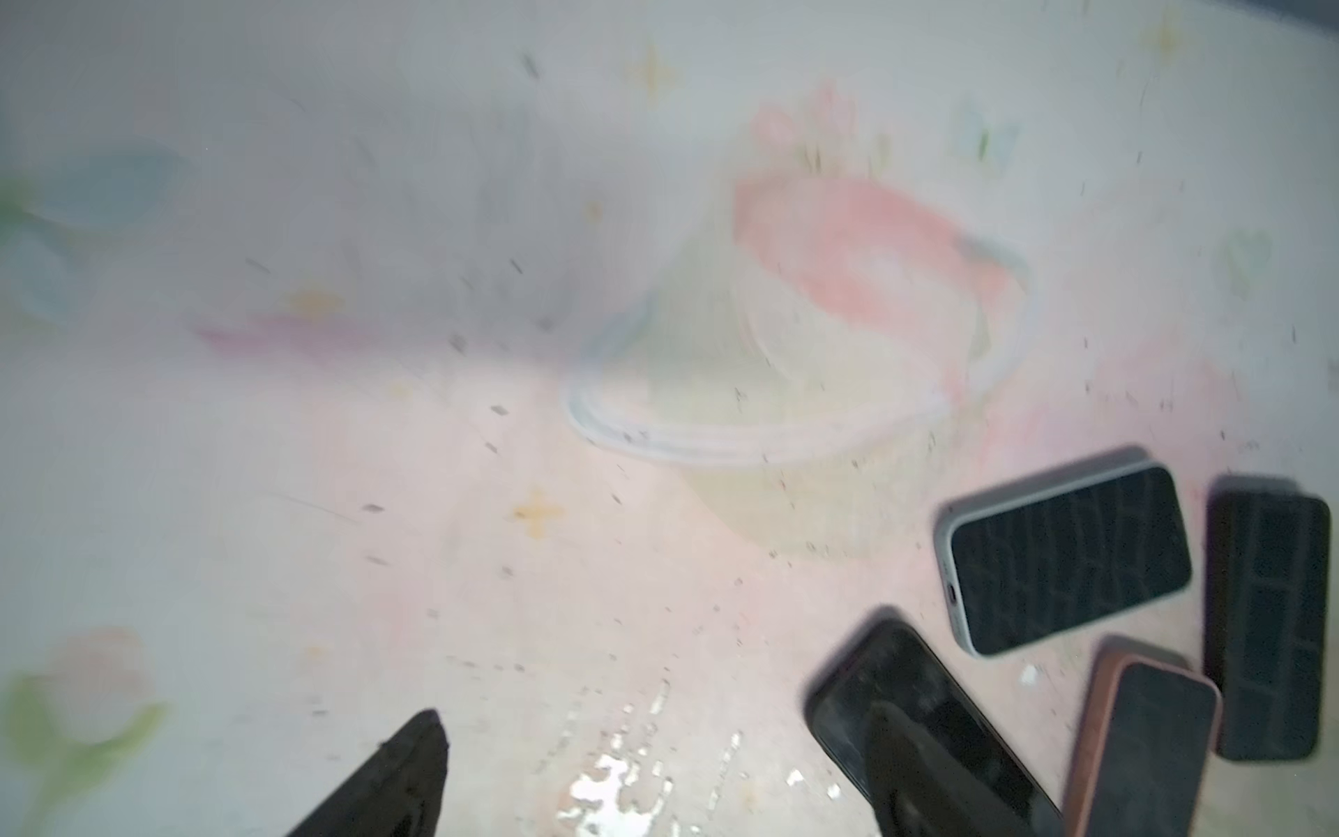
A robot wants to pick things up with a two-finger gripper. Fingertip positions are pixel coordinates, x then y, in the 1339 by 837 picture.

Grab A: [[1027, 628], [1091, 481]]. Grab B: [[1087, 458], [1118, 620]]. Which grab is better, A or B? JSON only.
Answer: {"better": "B", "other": "too_narrow"}

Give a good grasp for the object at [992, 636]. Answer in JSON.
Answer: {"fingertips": [[1041, 469], [1074, 637]]}

